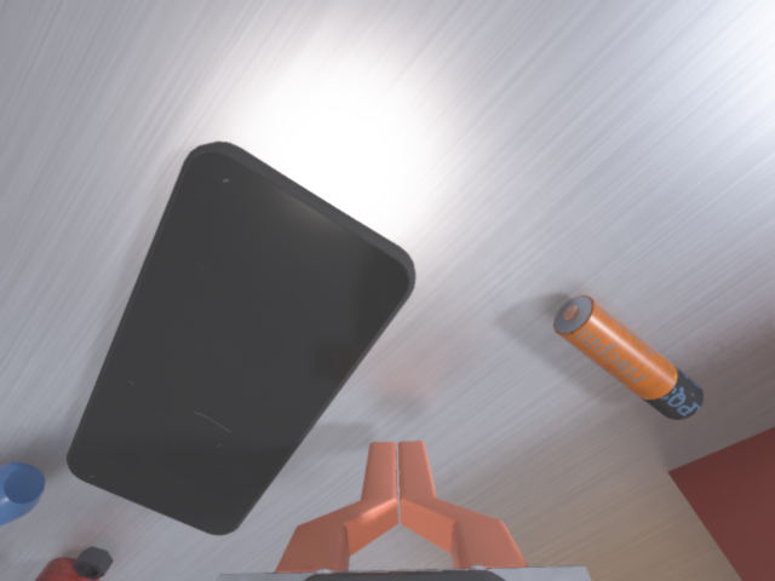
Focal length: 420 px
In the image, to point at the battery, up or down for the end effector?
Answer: Up
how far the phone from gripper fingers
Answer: 6.7 cm
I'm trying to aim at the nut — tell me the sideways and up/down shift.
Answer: Left 13.6 cm and down 7.9 cm
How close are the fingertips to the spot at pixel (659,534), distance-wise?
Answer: 12.1 cm
